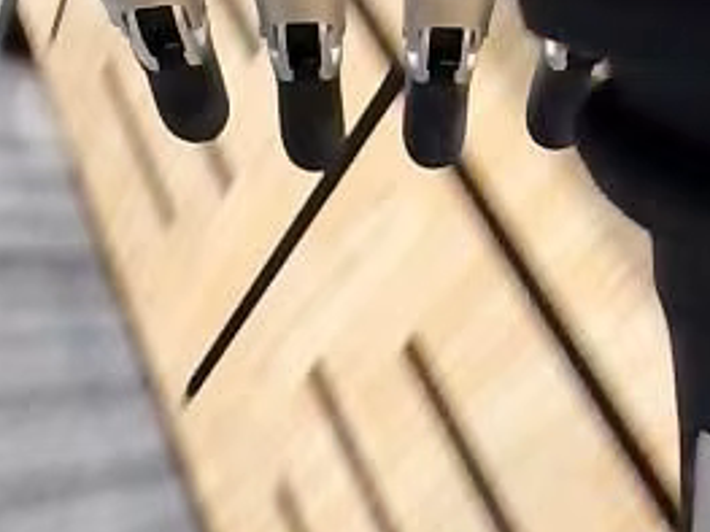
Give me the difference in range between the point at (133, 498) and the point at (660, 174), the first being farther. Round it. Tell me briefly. Close to 78 centimetres.
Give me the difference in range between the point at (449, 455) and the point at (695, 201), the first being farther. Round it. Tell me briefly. Close to 47 centimetres.
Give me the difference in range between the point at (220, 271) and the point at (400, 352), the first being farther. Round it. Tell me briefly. Close to 22 centimetres.
